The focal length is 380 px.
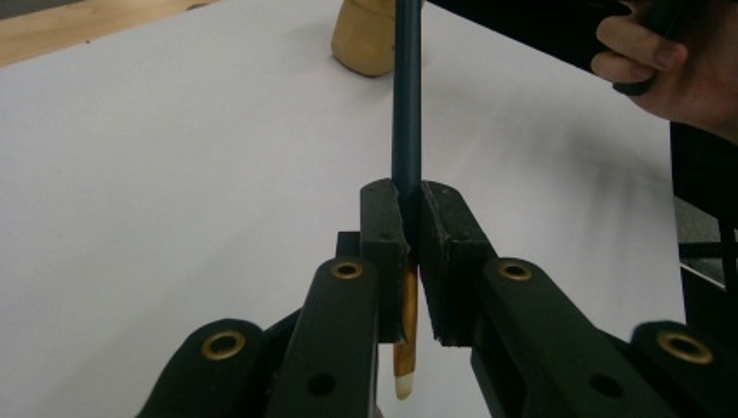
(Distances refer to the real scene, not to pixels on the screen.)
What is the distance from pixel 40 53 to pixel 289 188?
0.261 meters

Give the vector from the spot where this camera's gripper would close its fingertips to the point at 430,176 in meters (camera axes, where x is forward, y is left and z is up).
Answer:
(0.184, -0.039, 0.027)

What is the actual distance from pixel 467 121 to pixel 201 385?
0.348 m

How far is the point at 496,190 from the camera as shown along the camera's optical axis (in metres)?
0.302

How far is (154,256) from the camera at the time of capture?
20.3 cm

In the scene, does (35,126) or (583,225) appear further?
(583,225)

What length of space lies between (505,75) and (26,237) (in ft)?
1.460

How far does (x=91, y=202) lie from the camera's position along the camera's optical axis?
0.708ft

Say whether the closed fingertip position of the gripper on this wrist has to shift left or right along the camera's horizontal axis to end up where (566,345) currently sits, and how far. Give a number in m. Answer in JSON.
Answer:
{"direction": "right", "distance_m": 0.016}

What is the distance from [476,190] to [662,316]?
0.151 metres

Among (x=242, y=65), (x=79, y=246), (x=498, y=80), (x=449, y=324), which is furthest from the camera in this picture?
(x=498, y=80)

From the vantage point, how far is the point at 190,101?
11.45 inches

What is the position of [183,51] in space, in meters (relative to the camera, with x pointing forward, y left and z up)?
(0.331, 0.163, 0.139)

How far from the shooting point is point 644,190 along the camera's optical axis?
34.7 cm

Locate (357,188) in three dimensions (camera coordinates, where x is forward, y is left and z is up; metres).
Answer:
(0.269, 0.008, 0.014)

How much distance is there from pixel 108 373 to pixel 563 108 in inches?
17.71

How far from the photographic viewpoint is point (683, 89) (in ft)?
0.939

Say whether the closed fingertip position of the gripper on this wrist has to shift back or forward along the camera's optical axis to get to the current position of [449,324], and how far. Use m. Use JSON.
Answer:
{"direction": "back", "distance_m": 0.036}

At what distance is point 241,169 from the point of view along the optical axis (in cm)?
25.7

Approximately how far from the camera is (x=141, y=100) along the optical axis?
0.919 ft

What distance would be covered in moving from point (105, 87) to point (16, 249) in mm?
145

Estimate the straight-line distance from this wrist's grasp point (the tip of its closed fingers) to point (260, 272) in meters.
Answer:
0.126

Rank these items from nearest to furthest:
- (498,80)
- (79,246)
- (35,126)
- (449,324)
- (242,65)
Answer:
(449,324) → (79,246) → (35,126) → (242,65) → (498,80)

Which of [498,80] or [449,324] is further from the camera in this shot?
[498,80]

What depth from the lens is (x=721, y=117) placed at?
279 millimetres

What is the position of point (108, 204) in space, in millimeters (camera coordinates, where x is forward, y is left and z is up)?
(218, 151, 2)

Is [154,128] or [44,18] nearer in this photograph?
[154,128]
